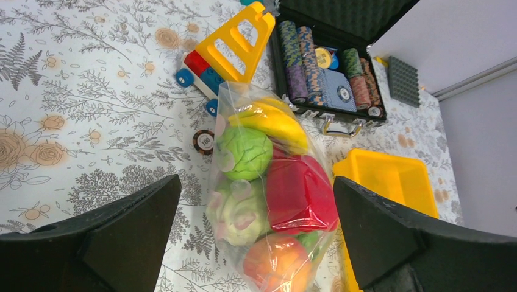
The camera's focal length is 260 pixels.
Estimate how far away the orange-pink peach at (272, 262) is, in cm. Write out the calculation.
True span: about 7.3 cm
Edges: (242, 262), (311, 262)
Span in the image = 311 - 242 = 69 px
Depth = focal length * true span / span in the image = 260 * 7.3 / 69 = 27.5 cm
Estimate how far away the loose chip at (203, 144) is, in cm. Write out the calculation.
True span: about 3.9 cm
Edges: (203, 129), (203, 154)
Span in the image = 154 - 129 = 25 px
Depth = focal length * true span / span in the image = 260 * 3.9 / 25 = 40.6 cm
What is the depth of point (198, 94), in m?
0.42
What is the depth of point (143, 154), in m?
0.35
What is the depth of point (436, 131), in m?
0.81
